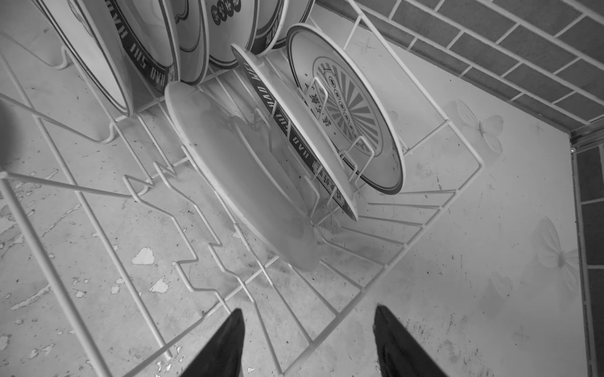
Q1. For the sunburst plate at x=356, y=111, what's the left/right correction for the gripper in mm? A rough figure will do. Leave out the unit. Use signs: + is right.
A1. 45

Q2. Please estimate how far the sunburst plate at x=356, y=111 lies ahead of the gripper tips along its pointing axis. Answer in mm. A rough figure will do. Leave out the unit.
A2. 131

